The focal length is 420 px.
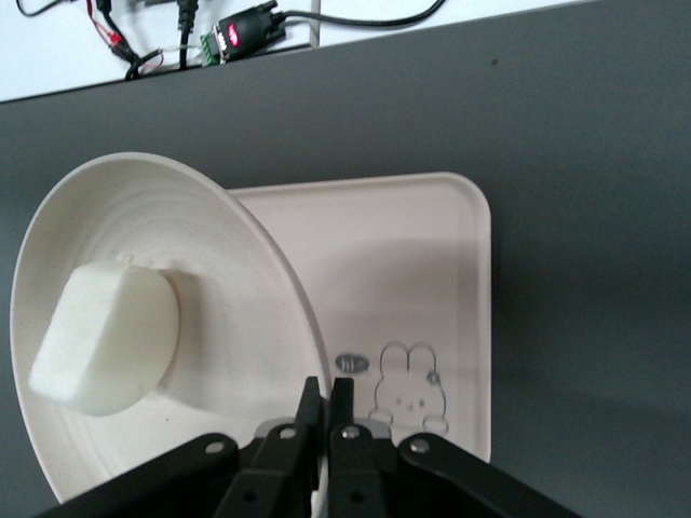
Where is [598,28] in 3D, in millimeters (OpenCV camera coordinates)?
(167, -155, 276)

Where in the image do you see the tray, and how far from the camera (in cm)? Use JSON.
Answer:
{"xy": [410, 248], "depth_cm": 31.2}

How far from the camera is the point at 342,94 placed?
1.120ft

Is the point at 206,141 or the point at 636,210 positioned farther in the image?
the point at 206,141

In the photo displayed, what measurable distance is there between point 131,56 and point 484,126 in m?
0.358

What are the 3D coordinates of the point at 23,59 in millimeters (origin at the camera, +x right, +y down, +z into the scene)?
(-395, -244, 503)

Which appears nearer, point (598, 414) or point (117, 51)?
point (598, 414)

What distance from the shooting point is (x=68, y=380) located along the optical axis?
16.9cm

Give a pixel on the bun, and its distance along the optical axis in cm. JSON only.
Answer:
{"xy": [103, 340], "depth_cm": 17.2}

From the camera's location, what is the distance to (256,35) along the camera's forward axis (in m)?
0.369

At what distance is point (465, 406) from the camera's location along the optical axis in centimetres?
29.2

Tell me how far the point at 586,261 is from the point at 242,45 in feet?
1.096

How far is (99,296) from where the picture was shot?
7.04 inches

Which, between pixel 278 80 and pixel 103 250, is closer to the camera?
pixel 103 250

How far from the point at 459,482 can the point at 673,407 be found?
0.235 meters

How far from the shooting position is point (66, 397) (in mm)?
168

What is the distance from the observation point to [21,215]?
1.591 feet

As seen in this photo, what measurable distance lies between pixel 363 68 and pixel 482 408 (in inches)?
10.78

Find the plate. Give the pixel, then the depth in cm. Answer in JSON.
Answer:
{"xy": [162, 216], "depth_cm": 19.0}

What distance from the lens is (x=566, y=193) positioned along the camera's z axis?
0.279m
